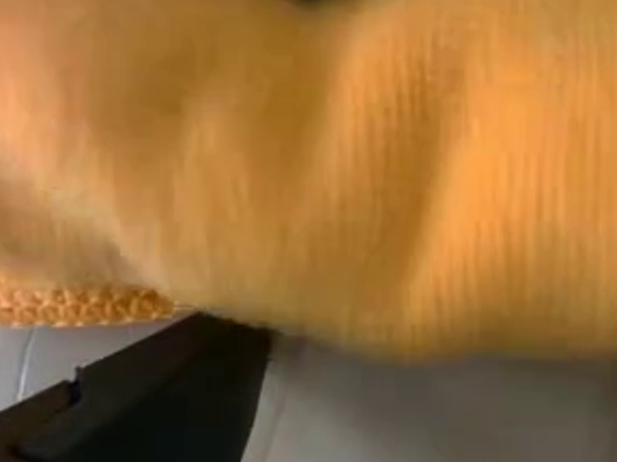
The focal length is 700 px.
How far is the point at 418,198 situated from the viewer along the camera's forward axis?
71 mm

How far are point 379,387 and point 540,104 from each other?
5.8 cm

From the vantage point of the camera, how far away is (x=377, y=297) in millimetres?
71

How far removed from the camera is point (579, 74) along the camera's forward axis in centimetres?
7.1

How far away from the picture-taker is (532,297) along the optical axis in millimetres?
68

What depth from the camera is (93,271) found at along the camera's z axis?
3.39 inches

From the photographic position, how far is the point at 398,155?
72 mm

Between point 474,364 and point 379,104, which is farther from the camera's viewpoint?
point 474,364

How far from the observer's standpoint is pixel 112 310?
0.104 metres

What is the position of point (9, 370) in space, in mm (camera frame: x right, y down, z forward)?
(-47, 22, 122)

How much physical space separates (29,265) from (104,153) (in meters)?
0.022

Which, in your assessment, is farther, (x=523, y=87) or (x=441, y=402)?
(x=441, y=402)

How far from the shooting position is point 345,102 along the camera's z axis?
7.4 centimetres

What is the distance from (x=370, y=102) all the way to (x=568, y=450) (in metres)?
0.069

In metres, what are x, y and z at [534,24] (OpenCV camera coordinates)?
(0.025, -0.023, 0.074)

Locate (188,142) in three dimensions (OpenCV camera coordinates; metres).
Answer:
(-0.012, -0.009, 0.073)

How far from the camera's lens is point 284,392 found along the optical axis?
11.5cm

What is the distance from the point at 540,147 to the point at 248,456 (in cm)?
7.3

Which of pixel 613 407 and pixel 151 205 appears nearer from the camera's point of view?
pixel 151 205
